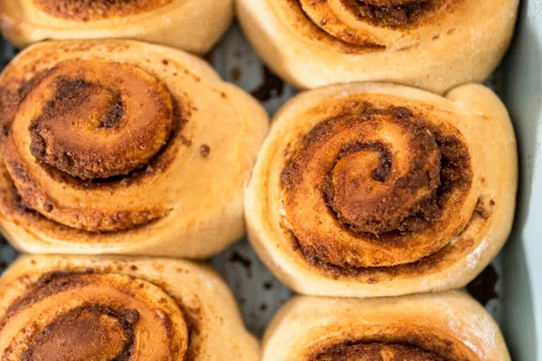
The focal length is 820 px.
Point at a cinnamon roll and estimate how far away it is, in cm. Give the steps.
Pixel: (383, 189)
Endpoints: (247, 216), (516, 164)
Apparent size = √((516 − 247)² + (216 − 164)²) = 274 px
Actual size ≈ 8.8 cm
Depth = focal length × actual size ÷ apparent size = 820 × 8.8 ÷ 274 = 26.3 cm
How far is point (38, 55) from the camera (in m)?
0.289
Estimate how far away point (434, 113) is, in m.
0.271
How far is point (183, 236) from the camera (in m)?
0.281
